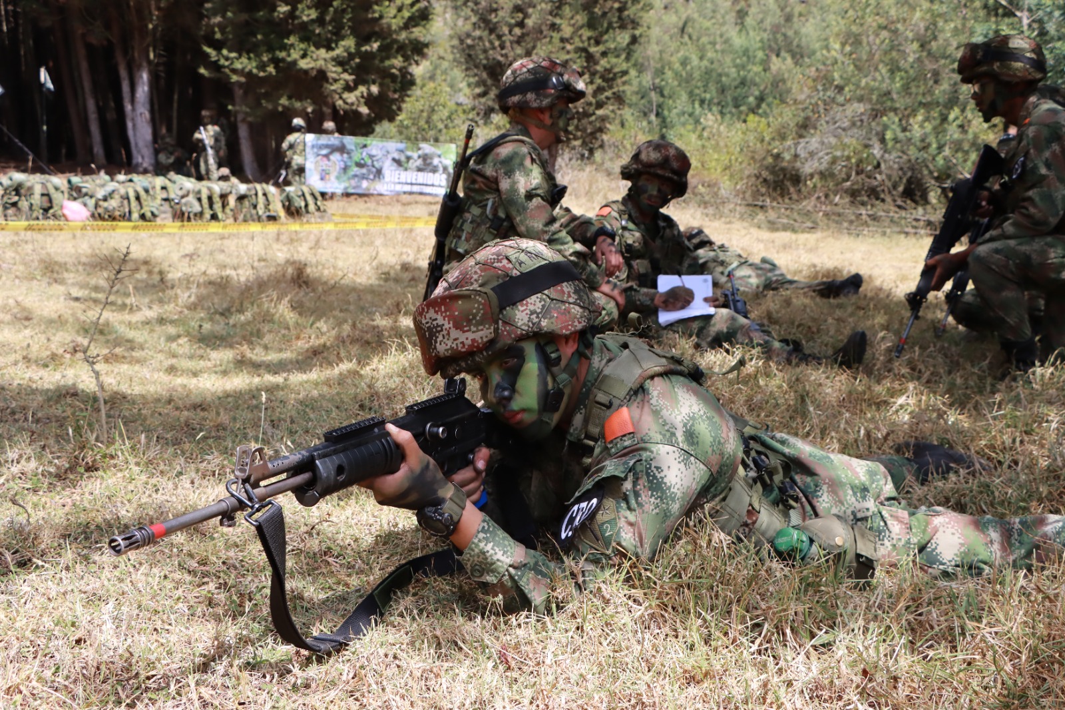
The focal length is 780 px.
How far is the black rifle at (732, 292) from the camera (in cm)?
622.7
